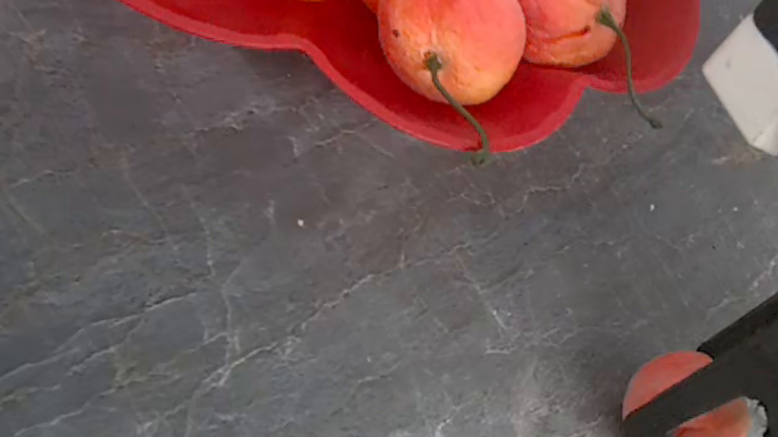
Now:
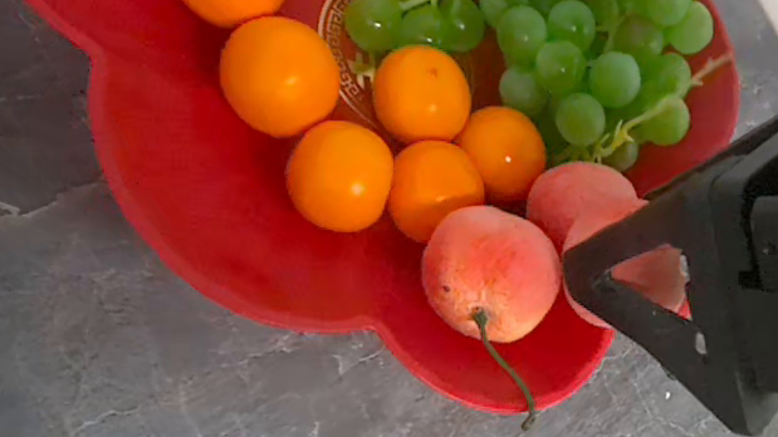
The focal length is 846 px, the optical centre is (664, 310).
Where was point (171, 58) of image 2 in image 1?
out of view
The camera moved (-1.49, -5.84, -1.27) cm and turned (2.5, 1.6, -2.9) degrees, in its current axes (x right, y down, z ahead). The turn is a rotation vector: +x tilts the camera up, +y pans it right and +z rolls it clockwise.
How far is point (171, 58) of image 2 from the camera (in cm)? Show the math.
Same point in image 1: out of view, so can't triangulate
Depth ≈ 25.0 cm
